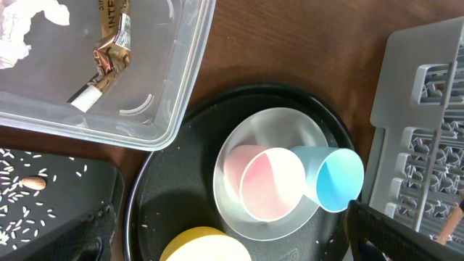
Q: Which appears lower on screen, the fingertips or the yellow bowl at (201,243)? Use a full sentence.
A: The yellow bowl at (201,243) is lower in the image.
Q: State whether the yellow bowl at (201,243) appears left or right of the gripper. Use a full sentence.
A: Measured against the claw, the yellow bowl at (201,243) lies left.
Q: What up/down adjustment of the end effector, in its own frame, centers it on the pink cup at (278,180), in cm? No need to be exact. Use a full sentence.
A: The up/down move of the end effector in its own frame that lines it up with the pink cup at (278,180) is 9 cm down.
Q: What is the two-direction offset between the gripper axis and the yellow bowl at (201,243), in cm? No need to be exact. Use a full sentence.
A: The sideways and vertical offset from the gripper's axis to the yellow bowl at (201,243) is 3 cm to the left and 16 cm down.
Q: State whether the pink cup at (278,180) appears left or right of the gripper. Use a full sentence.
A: Measured against the claw, the pink cup at (278,180) lies right.
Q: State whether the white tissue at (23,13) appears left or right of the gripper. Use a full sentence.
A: Measured against the claw, the white tissue at (23,13) lies left.
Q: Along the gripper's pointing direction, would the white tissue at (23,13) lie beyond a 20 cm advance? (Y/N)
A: N.
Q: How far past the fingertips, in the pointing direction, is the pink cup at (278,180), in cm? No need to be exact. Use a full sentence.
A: In the gripper's forward direction, the gap from the tips to the pink cup at (278,180) measures 14 cm.
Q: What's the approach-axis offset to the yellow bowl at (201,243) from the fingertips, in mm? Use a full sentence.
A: Along where the gripper points, the separation between its tips and the yellow bowl at (201,243) is 110 mm.
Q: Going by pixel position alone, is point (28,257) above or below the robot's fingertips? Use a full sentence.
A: Point (28,257) appears below the robot's fingertips in the photo.
